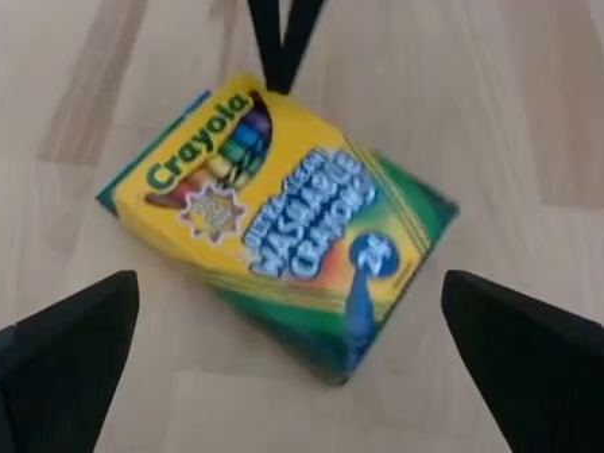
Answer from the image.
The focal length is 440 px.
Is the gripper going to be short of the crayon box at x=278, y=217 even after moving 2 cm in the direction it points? Yes.
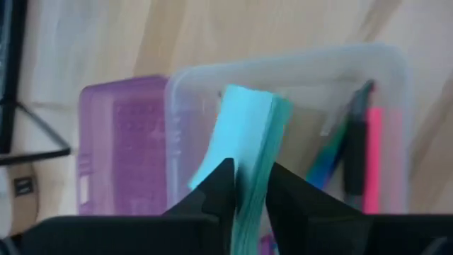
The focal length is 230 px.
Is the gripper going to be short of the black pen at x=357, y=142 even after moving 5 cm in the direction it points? No.
